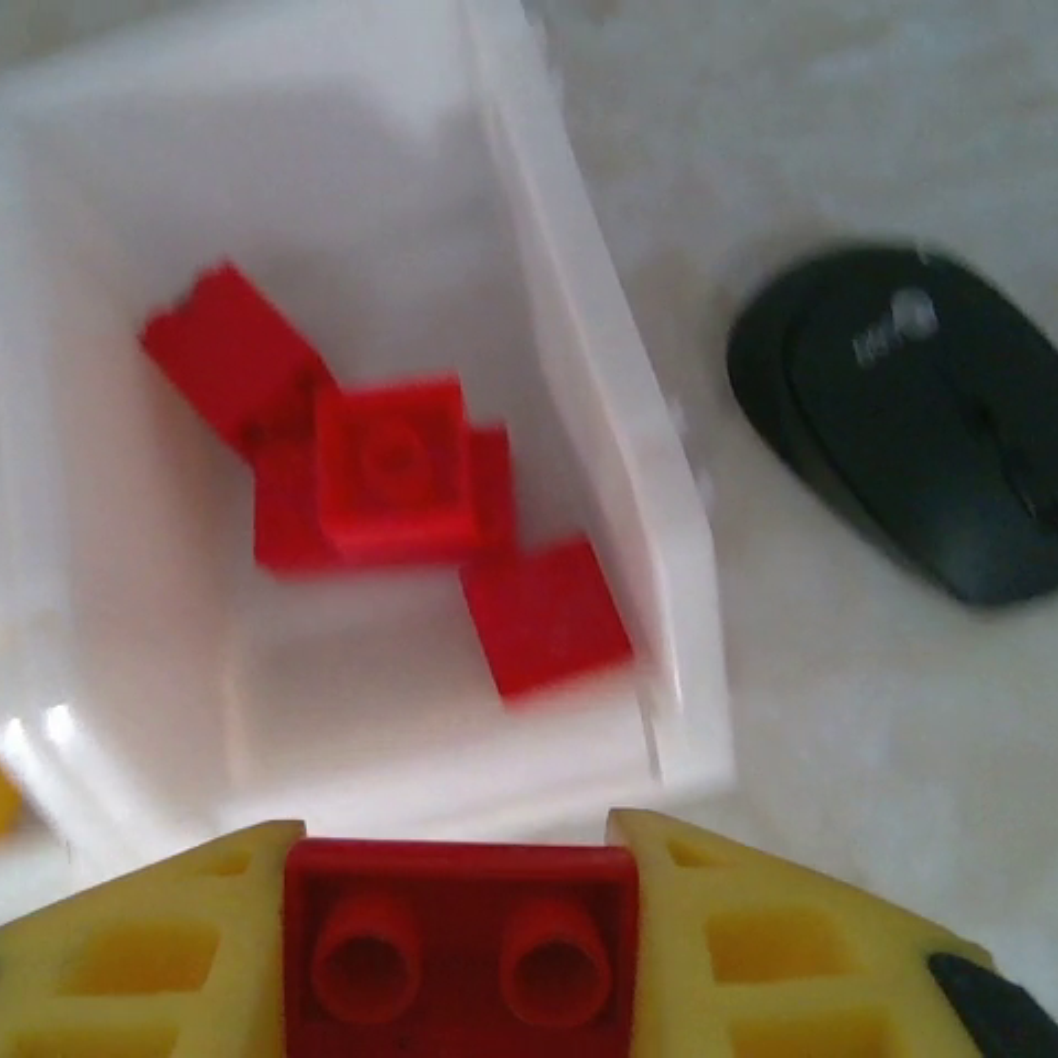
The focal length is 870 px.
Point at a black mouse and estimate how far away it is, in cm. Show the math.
Position in the image: (884, 369)
Opposite edges: (846, 516), (1028, 321)
Size in the image = sqrt((1028 - 846)^2 + (516 - 321)^2) = 267 px
Real size ≈ 5.8 cm
Distance = focal length * real size / size in the image = 870 * 5.8 / 267 = 18.9 cm
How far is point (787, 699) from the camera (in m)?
0.20
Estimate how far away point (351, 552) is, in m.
0.20
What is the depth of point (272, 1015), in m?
0.07
